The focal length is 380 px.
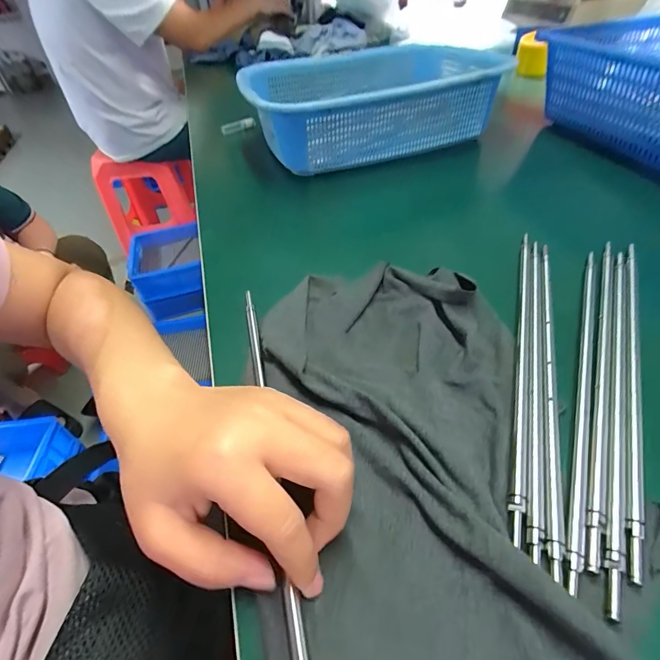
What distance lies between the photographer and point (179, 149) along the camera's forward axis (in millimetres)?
1130

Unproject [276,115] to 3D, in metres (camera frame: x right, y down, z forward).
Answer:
(-0.059, -0.237, 0.416)

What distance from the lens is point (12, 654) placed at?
0.217 m

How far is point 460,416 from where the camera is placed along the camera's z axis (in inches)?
8.51

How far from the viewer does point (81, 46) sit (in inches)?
34.39

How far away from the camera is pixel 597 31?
428 mm

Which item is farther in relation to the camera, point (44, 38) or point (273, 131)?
point (44, 38)

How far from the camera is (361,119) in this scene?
0.421 meters

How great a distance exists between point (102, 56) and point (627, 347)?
46.57 inches

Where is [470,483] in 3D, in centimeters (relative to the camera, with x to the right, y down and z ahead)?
(6.9, 7.5, 18.5)

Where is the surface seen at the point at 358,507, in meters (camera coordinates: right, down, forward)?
(0.014, 0.091, 0.193)

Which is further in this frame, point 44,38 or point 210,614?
point 44,38

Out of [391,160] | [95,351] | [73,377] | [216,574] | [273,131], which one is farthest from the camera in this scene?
[73,377]

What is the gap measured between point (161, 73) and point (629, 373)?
1.195 metres

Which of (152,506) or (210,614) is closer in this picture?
(152,506)

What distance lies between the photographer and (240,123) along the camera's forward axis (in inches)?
23.25

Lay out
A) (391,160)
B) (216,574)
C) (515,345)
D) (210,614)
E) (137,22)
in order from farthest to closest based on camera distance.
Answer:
1. (137,22)
2. (391,160)
3. (210,614)
4. (515,345)
5. (216,574)

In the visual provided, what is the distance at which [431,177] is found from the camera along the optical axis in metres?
0.539

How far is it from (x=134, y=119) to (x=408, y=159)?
90.6 cm

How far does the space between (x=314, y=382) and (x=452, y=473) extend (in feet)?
0.307

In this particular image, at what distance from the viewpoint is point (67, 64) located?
0.911 metres

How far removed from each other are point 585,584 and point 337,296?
215mm

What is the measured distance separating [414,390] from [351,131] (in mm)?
339
